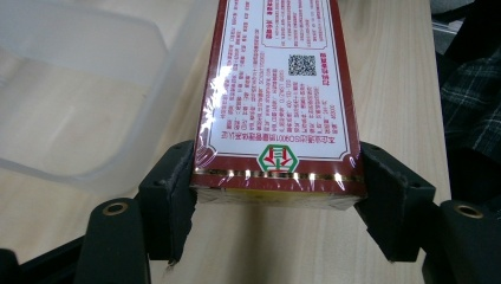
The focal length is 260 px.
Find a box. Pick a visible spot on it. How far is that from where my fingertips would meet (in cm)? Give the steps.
Where the fingertips would meet: pixel (272, 159), depth: about 11.4 cm
Box: pixel (277, 150), depth: about 8.7 cm
Forward = object depth - fingertip depth = 8.7 - 11.4 = -2.7 cm
Right of the fingertips: about -0.1 cm
Down from the fingertips: about -0.5 cm
Distance = sqrt(forward^2 + right^2 + down^2) = sqrt((-2.7)^2 + (-0.1)^2 + (-0.5)^2) = 2.7 cm
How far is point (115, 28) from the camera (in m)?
0.141
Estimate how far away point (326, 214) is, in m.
0.158
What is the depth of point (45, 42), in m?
0.168
